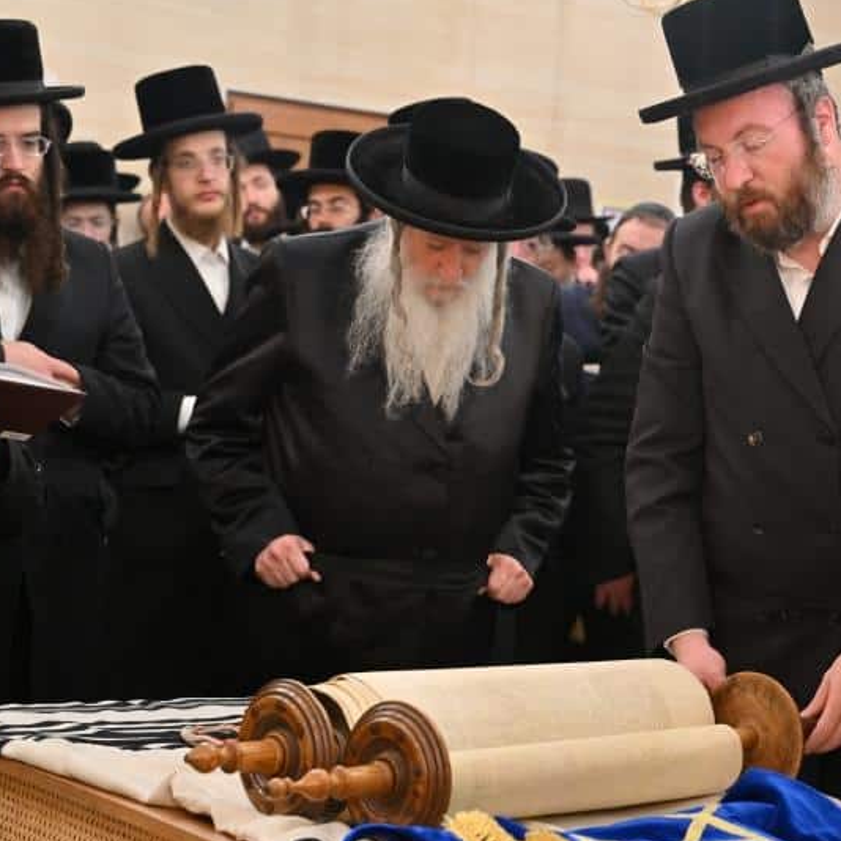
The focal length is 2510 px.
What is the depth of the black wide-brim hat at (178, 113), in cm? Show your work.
Opposite edges: (112, 153), (259, 116)
Actual size ≈ 31.5 cm
Size in pixels = sqrt((259 - 112)^2 + (153 - 116)^2) = 152 px
Distance from the camera = focal length * actual size / size in pixels = 2510 * 31.5 / 152 = 520.2 cm
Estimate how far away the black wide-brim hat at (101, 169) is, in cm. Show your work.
Opposite edges: (63, 180), (139, 180)
Actual size ≈ 20.7 cm
Size in pixels = 139 - 63 = 76 px
Distance from the camera = focal length * actual size / size in pixels = 2510 * 20.7 / 76 = 683.6 cm
